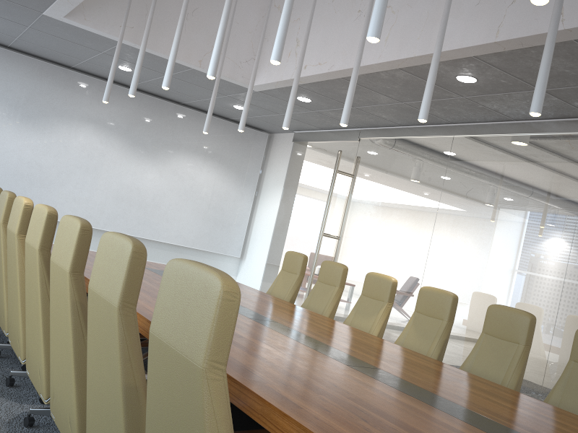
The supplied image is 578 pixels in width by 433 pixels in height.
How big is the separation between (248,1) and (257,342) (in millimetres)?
6142

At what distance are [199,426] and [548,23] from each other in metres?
4.31

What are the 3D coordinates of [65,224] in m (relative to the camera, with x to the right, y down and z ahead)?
(-1.16, 0.04, 3.31)

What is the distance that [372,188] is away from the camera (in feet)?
31.7

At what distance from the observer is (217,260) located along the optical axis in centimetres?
1238

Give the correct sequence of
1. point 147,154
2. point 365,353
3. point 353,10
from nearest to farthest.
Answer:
point 365,353 < point 353,10 < point 147,154

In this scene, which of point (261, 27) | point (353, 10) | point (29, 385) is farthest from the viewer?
point (261, 27)

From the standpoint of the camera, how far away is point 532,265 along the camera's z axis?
23.2 ft

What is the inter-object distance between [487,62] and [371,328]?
8.89 ft

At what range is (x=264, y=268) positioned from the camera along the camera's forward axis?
38.6 feet

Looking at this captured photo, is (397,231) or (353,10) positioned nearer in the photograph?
(353,10)

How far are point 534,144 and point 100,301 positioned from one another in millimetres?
6101

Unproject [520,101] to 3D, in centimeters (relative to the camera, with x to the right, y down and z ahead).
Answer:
(245, -122, 679)

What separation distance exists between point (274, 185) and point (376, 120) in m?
3.31

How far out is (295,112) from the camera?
1009 cm

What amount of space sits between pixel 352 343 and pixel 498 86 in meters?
3.30

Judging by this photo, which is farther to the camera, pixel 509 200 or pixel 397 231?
pixel 397 231

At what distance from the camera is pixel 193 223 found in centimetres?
1183

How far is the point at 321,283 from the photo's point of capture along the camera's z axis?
722 centimetres

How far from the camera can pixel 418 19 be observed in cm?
614

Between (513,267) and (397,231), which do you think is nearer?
(513,267)

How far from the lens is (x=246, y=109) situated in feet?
24.2

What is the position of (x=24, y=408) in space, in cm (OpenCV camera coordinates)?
(-181, 132, 438)
